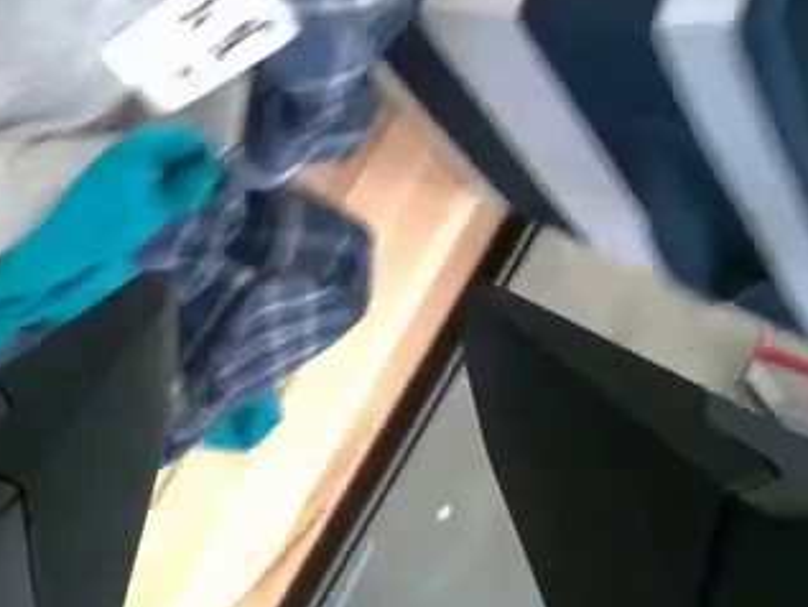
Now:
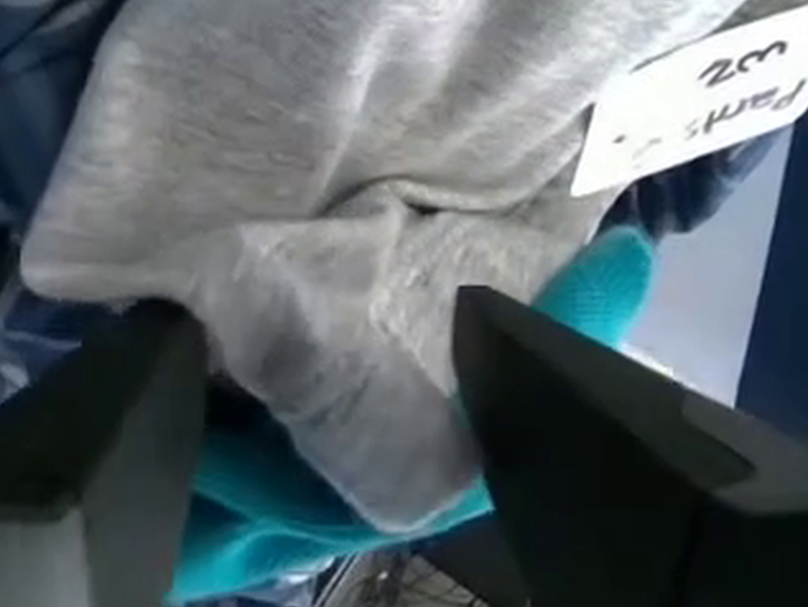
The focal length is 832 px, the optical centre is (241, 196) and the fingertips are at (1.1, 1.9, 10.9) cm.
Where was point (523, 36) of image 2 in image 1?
[1, 34]
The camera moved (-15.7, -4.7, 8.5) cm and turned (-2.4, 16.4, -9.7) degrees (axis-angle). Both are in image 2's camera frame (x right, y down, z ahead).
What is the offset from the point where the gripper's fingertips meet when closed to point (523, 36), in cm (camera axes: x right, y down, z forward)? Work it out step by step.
Same point in image 1: (1, 34)
Lens distortion: small
Corrected for the turn = (1, 34) rotated by (2.4, -16.4, 9.7) degrees = (-251, -93)
Disparity in x = -251 - 523 = -774 px
Pixels from centre = -251 - 241 = -492 px
Depth = (focal length × move right - pixels from centre × move ahead) / disparity = (832 × (-15.7) - (-492) × 8.5) / (-774) = (-13062.4 - (-4182)) / (-774) = -8880.4 / (-774) = 11.5 cm
Right of the camera = (x - centre x) × depth / focal length = (523 - 241) × 11.5 / 832 = 3.9 cm
Down from the camera = (y - centre y) × depth / focal length = (36 - 196) × 11.5 / 832 = -2.2 cm
From the fingertips = (right, down, depth) - fingertips = (3.9, -2.2, 11.5) - (1.1, 1.9, 10.9) = (2.8, -4.1, 0.6) cm
If I closed now, would that point be between the fingertips? no
